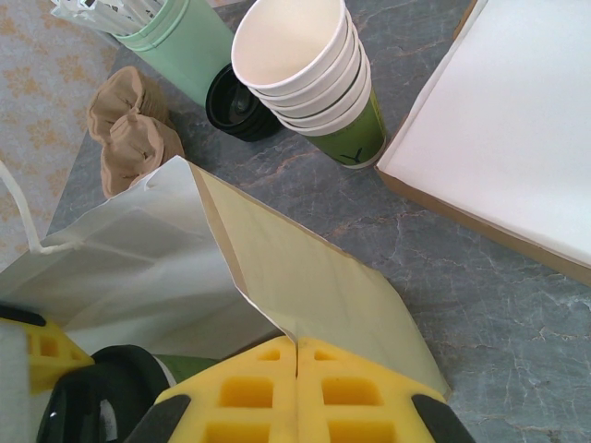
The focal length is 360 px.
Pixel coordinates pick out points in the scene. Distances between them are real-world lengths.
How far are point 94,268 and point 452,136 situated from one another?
0.915ft

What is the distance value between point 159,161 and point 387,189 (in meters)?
0.258

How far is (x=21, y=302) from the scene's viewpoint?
0.163 meters

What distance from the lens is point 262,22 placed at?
0.892 ft

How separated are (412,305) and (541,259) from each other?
10.8 centimetres

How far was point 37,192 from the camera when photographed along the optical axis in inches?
26.74

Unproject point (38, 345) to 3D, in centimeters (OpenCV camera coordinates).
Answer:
(-11.8, 5.8, 16.2)

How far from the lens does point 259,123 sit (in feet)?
1.382

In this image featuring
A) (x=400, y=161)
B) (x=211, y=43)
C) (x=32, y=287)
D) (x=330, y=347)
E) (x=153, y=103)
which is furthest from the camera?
(x=153, y=103)

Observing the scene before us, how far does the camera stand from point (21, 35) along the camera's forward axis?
2.056ft

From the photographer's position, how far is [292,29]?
0.898 feet

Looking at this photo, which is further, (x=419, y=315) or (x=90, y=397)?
(x=419, y=315)

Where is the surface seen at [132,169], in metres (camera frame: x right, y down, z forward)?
(-0.222, -0.066, 0.479)

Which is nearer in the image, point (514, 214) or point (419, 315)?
point (514, 214)

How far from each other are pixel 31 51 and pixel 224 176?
0.485 m

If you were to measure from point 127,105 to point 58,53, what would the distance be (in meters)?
0.289

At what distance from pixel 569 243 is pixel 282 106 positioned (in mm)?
222

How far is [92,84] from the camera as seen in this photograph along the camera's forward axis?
0.737m

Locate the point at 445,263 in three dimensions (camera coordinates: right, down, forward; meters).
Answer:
(0.131, 0.040, 0.322)

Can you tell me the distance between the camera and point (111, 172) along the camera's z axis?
0.454 m

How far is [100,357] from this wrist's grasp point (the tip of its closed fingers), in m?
0.144

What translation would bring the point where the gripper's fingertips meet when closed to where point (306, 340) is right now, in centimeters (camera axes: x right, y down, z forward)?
(0.1, -0.6, -0.6)

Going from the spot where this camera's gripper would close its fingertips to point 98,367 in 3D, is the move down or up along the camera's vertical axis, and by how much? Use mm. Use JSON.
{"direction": "down", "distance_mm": 37}

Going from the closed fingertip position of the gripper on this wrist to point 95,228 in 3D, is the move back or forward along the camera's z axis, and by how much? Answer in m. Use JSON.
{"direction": "forward", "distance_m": 0.048}

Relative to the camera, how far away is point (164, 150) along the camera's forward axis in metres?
0.419

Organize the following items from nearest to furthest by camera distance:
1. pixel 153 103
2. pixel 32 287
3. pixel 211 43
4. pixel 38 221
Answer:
1. pixel 32 287
2. pixel 211 43
3. pixel 153 103
4. pixel 38 221
